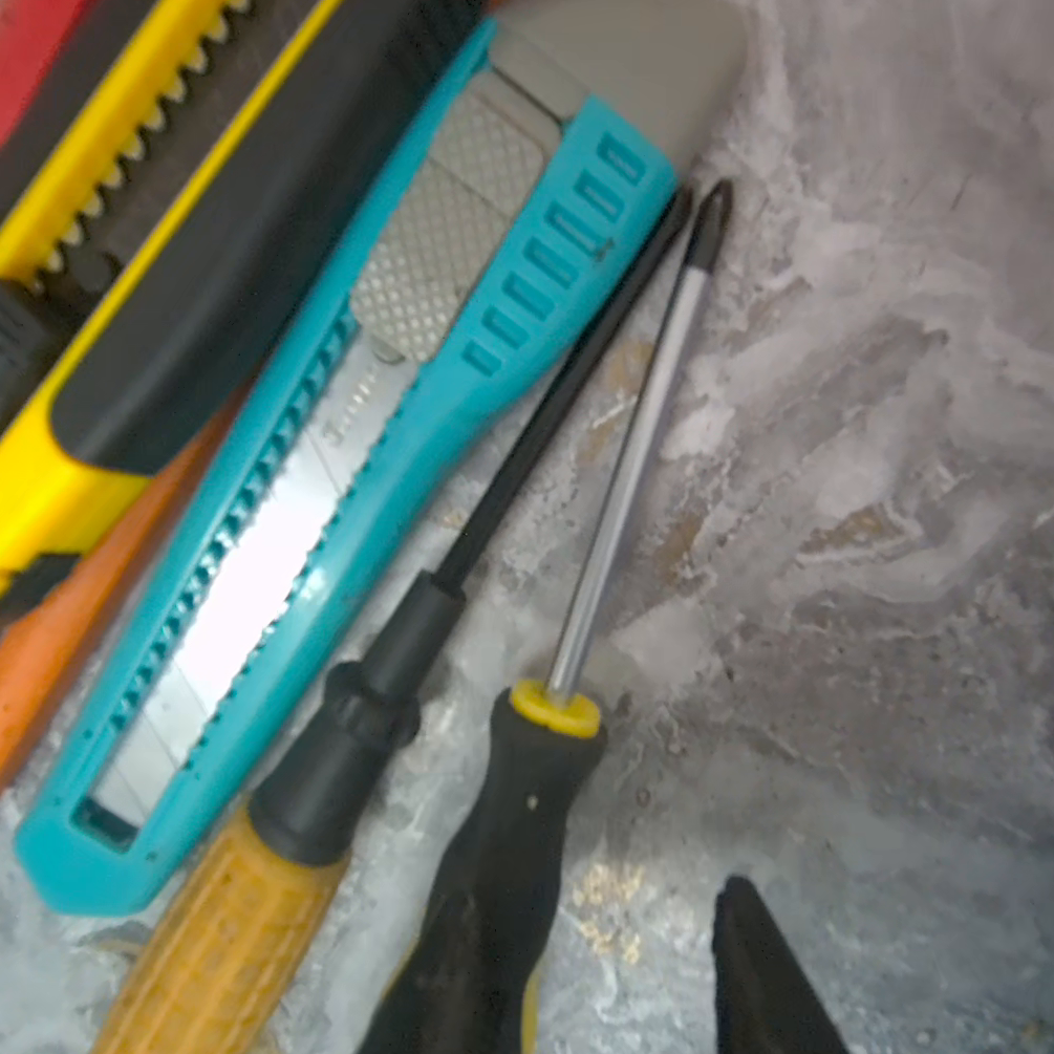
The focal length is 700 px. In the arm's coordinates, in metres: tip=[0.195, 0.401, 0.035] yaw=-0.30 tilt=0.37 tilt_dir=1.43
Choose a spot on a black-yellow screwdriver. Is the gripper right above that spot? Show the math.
Black-yellow screwdriver: pixel (530, 814)
Going straight down, the gripper lands at: (583, 833)
Offset right in the image ≈ -0.007 m
Offset up in the image ≈ 0.009 m
Image right, in the arm's axes = (cos(yaw), sin(yaw)) = (cos(-0.30), sin(-0.30)) = (0.955, -0.296)
Image up, in the arm's axes = (-sin(yaw), cos(yaw)) = (0.296, 0.955)
Move = offset right * image right + offset up * image up = -0.007 * (0.955, -0.296) + 0.009 * (0.296, 0.955) = (-0.004, 0.011) m
Goal = tip + move = (0.195, 0.401) + (-0.004, 0.011) = (0.191, 0.412) m
Distance to move = sqrt((-0.004)^2 + 0.011^2) = 0.012 m
Lined up (within 0.02 m)? 0.012 < 0.02, so yes
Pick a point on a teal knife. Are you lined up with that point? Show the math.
Teal knife: pixel (334, 476)
Going straight down, the gripper lands at: (583, 833)
Offset right in the image ≈ -0.038 m
Offset up in the image ≈ 0.055 m
Image right, in the arm's axes = (cos(yaw), sin(yaw)) = (cos(-0.30), sin(-0.30)) = (0.955, -0.296)
Image up, in the arm's axes = (-sin(yaw), cos(yaw)) = (0.296, 0.955)
Move = offset right * image right + offset up * image up = -0.038 * (0.955, -0.296) + 0.055 * (0.296, 0.955) = (-0.020, 0.064) m
Goal = tip + move = (0.195, 0.401) + (-0.020, 0.064) = (0.175, 0.465) m
Distance to move = sqrt((-0.020)^2 + 0.064^2) = 0.067 m
Lined up (within 0.02 m)? 0.067 >= 0.02, so no
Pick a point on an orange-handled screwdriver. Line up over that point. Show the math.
Orange-handled screwdriver: pixel (213, 976)
Going straight down, the gripper lands at: (583, 833)
Offset right in the image ≈ -0.053 m
Offset up in the image ≈ -0.012 m
Image right, in the arm's axes = (cos(yaw), sin(yaw)) = (cos(-0.30), sin(-0.30)) = (0.955, -0.296)
Image up, in the arm's axes = (-sin(yaw), cos(yaw)) = (0.296, 0.955)
Move = offset right * image right + offset up * image up = -0.053 * (0.955, -0.296) + (-0.012) * (0.296, 0.955) = (-0.054, 0.004) m
Goal = tip + move = (0.195, 0.401) + (-0.054, 0.004) = (0.141, 0.405) m
Distance to move = sqrt((-0.054)^2 + 0.004^2) = 0.054 m
Lined up before the move (within 0.02 m)? 0.054 >= 0.02, so no
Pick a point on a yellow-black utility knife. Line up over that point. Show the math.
Yellow-black utility knife: pixel (92, 324)
Going straight down, the gripper lands at: (583, 833)
Offset right in the image ≈ -0.057 m
Offset up in the image ≈ 0.073 m
Image right, in the arm's axes = (cos(yaw), sin(yaw)) = (cos(-0.30), sin(-0.30)) = (0.955, -0.296)
Image up, in the arm's axes = (-sin(yaw), cos(yaw)) = (0.296, 0.955)
Move = offset right * image right + offset up * image up = -0.057 * (0.955, -0.296) + 0.073 * (0.296, 0.955) = (-0.033, 0.087) m
Goal = tip + move = (0.195, 0.401) + (-0.033, 0.087) = (0.162, 0.488) m
Distance to move = sqrt((-0.033)^2 + 0.087^2) = 0.093 m
Lined up before the move (within 0.02 m)? 0.093 >= 0.02, so no
